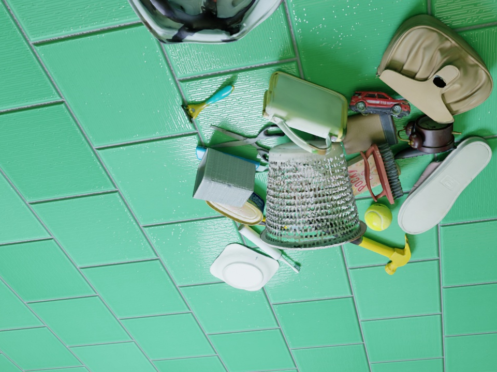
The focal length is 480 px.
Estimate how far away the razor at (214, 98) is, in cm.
96.4
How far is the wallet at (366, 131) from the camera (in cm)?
99.8
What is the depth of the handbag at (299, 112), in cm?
90.0
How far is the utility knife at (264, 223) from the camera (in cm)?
118.9
